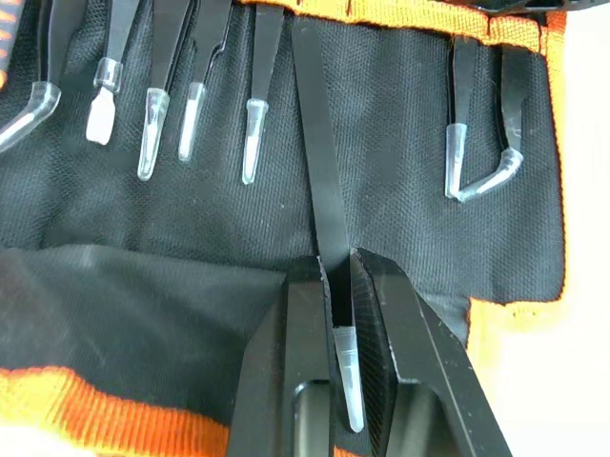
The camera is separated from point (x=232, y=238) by 10.1 centimetres.
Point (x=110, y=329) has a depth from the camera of 8.9 centimetres.
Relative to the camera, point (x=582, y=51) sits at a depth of 12.5 centimetres.
